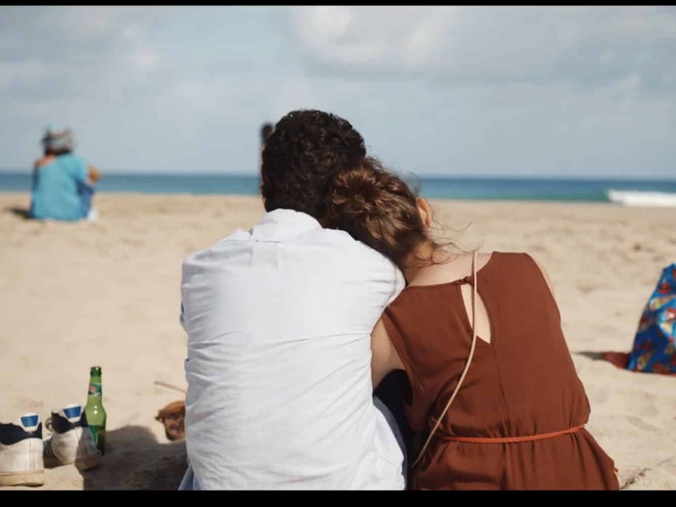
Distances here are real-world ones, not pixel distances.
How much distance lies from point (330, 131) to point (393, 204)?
31 centimetres

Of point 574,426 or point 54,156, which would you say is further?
point 54,156

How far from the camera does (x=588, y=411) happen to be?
2.20 metres

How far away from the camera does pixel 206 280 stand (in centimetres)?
208

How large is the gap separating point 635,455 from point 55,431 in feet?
7.79

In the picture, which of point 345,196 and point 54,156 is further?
point 54,156

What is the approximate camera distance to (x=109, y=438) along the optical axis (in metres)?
3.38

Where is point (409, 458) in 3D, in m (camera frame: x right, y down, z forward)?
(0.23, 0.67, 2.35)

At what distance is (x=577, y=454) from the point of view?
6.99 ft

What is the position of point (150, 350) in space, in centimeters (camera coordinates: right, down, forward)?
(-115, 60, 457)

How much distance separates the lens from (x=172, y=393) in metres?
3.94

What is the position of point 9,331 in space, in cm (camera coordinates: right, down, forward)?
(-208, 50, 477)

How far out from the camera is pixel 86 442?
9.76ft

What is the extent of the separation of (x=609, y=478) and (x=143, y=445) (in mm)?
2056

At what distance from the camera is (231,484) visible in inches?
81.1

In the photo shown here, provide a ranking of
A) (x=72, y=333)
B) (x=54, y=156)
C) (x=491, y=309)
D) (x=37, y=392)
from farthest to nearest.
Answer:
(x=54, y=156)
(x=72, y=333)
(x=37, y=392)
(x=491, y=309)

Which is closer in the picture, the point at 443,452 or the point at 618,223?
the point at 443,452

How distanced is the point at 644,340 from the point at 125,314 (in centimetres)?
353

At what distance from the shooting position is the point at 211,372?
206 centimetres

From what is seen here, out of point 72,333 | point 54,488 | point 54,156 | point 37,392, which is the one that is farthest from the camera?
point 54,156

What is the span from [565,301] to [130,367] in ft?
11.6

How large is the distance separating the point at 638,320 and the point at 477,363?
3579 mm

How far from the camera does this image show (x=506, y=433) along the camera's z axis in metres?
2.09
